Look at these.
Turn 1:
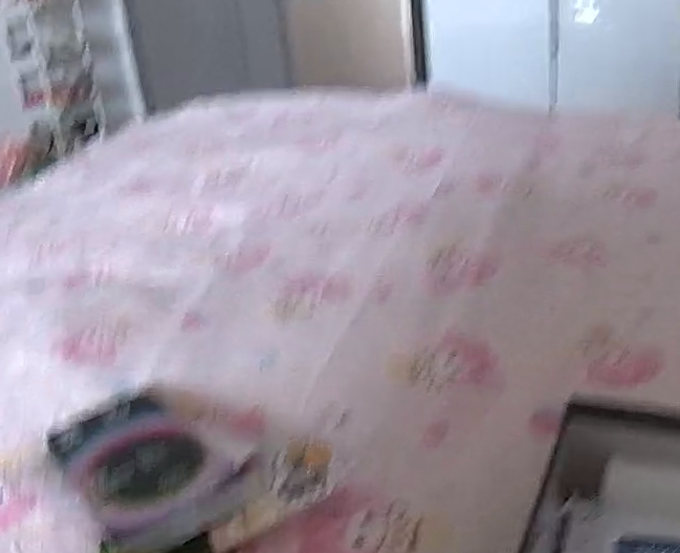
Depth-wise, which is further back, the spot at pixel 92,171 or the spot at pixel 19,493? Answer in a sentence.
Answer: My answer is the spot at pixel 92,171.
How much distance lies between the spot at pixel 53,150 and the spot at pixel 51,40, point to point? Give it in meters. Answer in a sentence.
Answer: It's about 0.47 meters.
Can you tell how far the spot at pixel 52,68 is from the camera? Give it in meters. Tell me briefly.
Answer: About 2.40 meters from the camera.
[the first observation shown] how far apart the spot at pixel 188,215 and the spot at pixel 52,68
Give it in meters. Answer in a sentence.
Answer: It comes to 1.92 meters.
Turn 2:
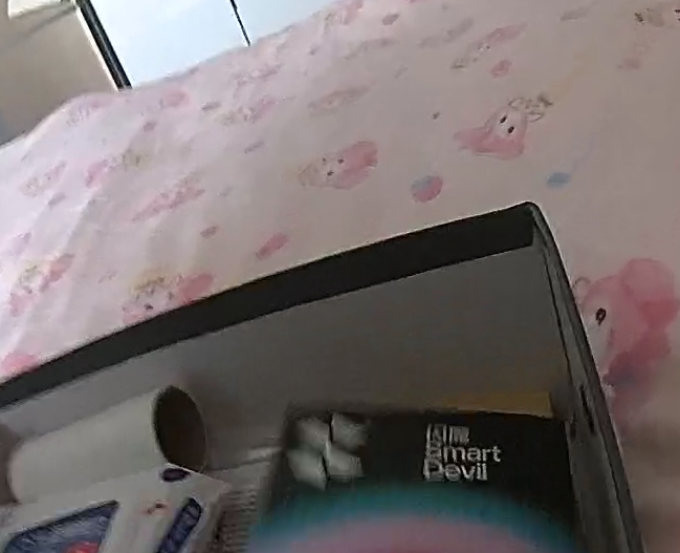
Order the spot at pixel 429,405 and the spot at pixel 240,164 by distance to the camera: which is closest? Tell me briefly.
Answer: The spot at pixel 429,405, by the look of it.
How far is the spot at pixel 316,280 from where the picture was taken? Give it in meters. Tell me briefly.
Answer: Close to 0.25 meters.
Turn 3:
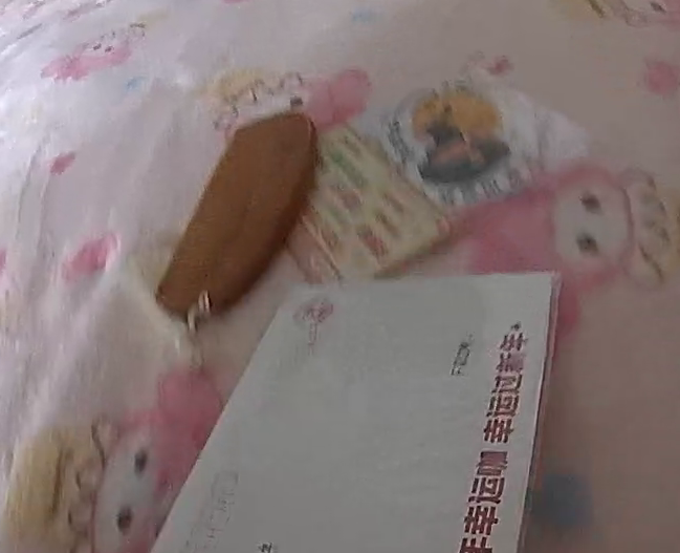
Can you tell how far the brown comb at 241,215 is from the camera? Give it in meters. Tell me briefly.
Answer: Roughly 0.26 meters from the viewpoint.
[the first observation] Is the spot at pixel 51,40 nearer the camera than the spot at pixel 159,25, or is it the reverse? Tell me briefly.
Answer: The spot at pixel 51,40, it seems.
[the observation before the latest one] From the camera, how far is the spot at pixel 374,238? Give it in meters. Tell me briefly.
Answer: Around 0.44 meters.
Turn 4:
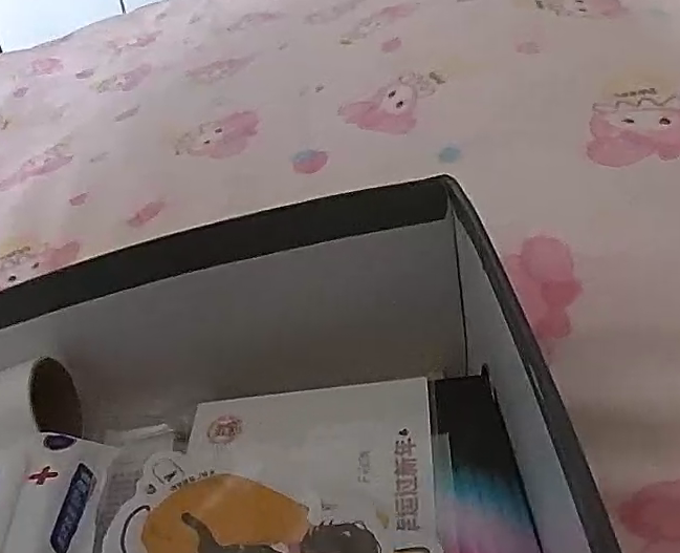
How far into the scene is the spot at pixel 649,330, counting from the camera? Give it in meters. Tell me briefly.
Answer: 0.22 meters from the camera.
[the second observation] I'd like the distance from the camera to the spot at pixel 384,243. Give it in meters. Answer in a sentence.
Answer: I'd say 0.24 meters.
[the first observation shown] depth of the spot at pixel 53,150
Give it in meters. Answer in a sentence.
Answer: That's 2.47 meters.
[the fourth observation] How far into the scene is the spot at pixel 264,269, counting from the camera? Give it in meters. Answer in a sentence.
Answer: That's 0.23 meters.
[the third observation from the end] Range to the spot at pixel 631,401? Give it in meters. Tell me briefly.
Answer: Somewhere near 0.22 meters.
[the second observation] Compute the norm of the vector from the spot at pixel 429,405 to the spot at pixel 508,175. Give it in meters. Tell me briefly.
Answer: Somewhere around 0.20 meters.
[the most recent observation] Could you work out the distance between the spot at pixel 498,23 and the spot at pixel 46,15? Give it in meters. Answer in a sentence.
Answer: I get 1.62 meters.
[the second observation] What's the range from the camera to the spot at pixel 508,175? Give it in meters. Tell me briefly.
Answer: Estimated at 0.41 meters.
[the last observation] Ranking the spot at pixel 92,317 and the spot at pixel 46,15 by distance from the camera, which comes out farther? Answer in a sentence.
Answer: That's the spot at pixel 46,15.
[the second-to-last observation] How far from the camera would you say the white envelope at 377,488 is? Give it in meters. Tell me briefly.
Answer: Depth: 0.14 meters.
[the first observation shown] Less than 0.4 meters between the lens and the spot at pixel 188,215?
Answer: nope
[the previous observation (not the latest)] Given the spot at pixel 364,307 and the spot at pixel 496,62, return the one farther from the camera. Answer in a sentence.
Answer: My answer is the spot at pixel 496,62.
